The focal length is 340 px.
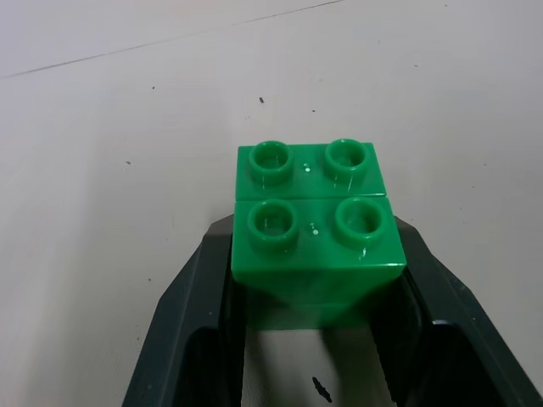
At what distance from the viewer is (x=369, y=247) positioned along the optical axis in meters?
0.064

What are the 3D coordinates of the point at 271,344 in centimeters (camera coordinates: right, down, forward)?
(0.0, 3.5, 8.3)

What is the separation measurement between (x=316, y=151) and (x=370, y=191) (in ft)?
0.053

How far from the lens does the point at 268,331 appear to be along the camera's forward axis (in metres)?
0.092

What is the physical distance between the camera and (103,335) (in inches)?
3.54

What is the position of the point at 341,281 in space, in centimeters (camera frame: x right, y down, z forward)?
(1.4, 1.5, 6.6)

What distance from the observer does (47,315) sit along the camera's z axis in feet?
0.307

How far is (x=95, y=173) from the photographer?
0.396 ft

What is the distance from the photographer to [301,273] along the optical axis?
0.211 ft

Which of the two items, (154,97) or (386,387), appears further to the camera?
(154,97)

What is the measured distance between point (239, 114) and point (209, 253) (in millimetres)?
79

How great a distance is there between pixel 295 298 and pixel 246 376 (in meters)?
0.025

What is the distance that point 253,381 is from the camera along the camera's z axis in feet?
0.263

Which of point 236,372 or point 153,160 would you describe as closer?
point 236,372

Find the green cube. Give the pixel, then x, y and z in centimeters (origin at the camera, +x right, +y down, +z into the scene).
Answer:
(316, 228), at (0.9, 0.5, 6.8)

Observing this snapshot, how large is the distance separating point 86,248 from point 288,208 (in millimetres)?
74

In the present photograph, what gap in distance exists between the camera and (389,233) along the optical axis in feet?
0.223

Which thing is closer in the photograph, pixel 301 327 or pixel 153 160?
pixel 301 327
